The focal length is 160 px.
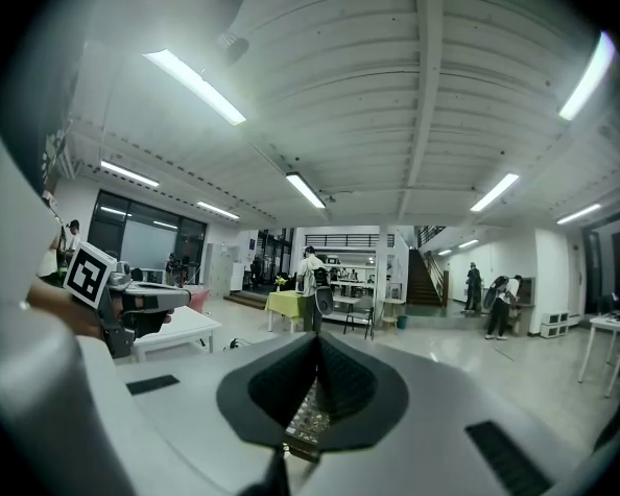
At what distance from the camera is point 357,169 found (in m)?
2.306

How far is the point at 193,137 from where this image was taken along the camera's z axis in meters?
1.664

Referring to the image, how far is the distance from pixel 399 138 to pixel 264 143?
5.609 ft

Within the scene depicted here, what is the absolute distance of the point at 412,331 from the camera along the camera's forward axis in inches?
109.45

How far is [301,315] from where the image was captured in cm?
261.1

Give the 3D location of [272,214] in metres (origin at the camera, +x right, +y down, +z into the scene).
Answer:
(-1.123, -1.014, 4.673)

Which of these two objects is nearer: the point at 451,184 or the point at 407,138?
the point at 407,138

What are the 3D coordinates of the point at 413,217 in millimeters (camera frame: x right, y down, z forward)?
(2578, -781, 3446)

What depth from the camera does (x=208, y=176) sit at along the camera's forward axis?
270.7 centimetres

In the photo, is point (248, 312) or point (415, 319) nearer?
point (415, 319)

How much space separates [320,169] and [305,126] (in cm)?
85.6

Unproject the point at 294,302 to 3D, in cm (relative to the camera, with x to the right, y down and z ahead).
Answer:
(-26.1, 91.6, 256.2)

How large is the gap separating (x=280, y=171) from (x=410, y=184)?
2023 millimetres

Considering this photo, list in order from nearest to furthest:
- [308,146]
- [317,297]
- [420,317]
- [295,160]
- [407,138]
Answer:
[407,138], [308,146], [295,160], [317,297], [420,317]

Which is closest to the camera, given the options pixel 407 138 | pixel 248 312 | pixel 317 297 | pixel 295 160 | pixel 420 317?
pixel 407 138

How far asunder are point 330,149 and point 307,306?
8.176 ft

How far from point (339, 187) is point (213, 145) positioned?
225.0cm

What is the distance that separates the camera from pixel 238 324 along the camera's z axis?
2872 millimetres

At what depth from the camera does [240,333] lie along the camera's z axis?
8.065 feet

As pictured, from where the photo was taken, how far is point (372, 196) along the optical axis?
10.120ft

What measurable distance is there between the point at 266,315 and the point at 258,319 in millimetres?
360

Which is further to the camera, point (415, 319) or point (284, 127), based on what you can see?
point (415, 319)

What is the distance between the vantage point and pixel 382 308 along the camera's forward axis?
10.557 ft
